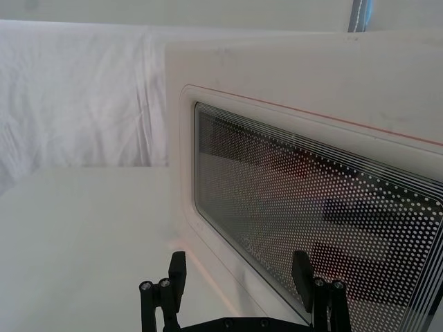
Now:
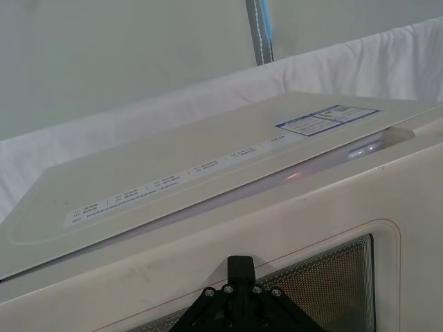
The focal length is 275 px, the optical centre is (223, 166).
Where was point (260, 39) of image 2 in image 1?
[357, 21]
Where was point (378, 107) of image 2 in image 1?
out of view
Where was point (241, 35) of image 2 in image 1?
[342, 14]
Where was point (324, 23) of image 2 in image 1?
[421, 25]
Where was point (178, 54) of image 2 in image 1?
[284, 13]
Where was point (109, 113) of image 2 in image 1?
[228, 30]
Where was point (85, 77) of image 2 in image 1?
[207, 9]
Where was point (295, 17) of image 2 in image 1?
[396, 12]
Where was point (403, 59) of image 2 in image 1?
out of view
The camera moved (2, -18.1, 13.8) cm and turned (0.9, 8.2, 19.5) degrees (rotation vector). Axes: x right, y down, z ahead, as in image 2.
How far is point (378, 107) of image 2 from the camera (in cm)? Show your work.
Same point in image 1: out of view, so can't triangulate
Depth ≈ 30.3 cm
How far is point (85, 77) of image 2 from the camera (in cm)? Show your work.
Same point in image 1: (207, 9)
Lens distortion: small
Corrected for the turn = (207, 9) rotated by (-0.9, -8.2, -19.5) degrees = (115, 31)
Disparity in y = 31 − 77 = -46 px
Pixels from centre = 31 − 166 = -135 px
Depth = (focal length × move down − pixels from centre × move ahead) / disparity = (275 × (-18.1) − (-135) × 13.8) / (-46) = (-4977.5 − (-1863)) / (-46) = -3114.5 / (-46) = 67.7 cm
